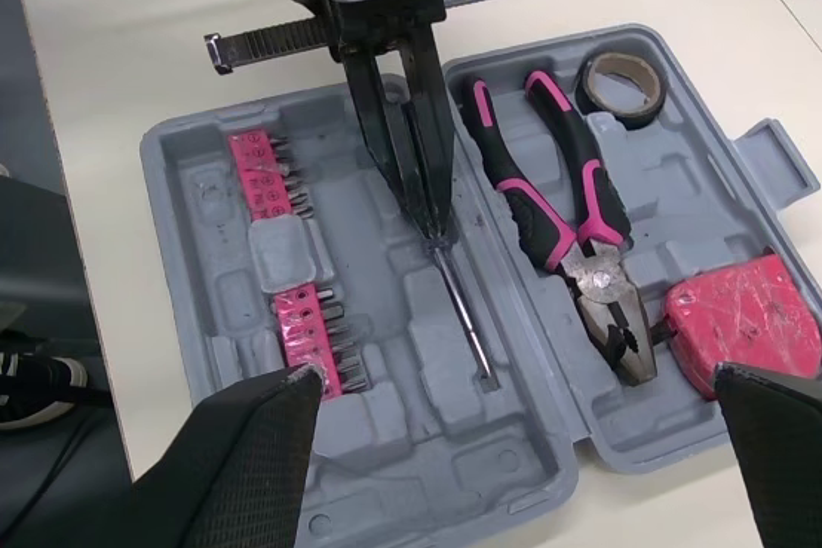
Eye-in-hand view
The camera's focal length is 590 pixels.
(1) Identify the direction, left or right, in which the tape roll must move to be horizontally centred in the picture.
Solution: Left.
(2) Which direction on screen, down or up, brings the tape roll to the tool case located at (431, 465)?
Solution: Down.
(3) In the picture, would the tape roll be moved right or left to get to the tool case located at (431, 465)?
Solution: Left.
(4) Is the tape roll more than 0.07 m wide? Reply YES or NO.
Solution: NO.
